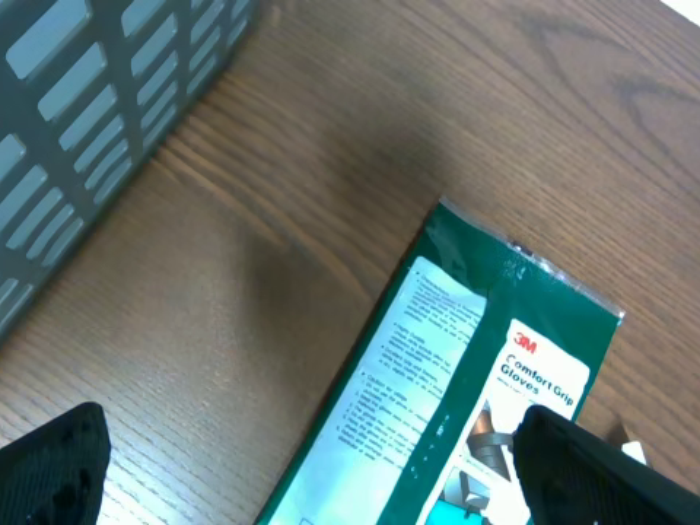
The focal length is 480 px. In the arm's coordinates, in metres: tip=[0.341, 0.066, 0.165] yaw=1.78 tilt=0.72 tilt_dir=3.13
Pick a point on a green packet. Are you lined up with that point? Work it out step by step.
Green packet: pixel (483, 343)
Going straight down, the gripper lands at: (245, 400)
Offset right in the picture ~ 0.138 m
Offset up in the picture ~ 0.032 m
Picture right, in the arm's axes = (cos(yaw), sin(yaw)) = (cos(1.78), sin(1.78)) = (-0.208, 0.978)
Picture up, in the arm's axes = (-sin(yaw), cos(yaw)) = (-0.978, -0.208)
Move = offset right * picture right + offset up * picture up = 0.138 * (-0.208, 0.978) + 0.032 * (-0.978, -0.208) = (-0.060, 0.128) m
Target = tip + move = (0.341, 0.066) + (-0.060, 0.128) = (0.281, 0.194) m
Length of the move = sqrt((-0.060)**2 + 0.128**2) = 0.141 m
Lined up (within 0.02 m)? 0.141 >= 0.02, so no
